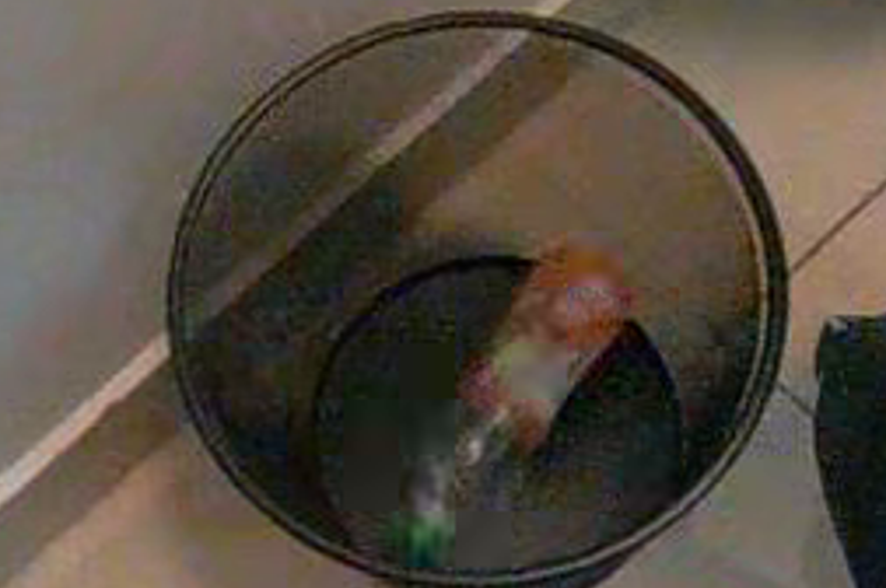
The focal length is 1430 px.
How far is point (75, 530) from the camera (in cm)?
82.6
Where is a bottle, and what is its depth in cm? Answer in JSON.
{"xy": [569, 309], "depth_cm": 77.7}
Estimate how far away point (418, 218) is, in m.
0.82
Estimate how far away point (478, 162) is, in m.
0.81
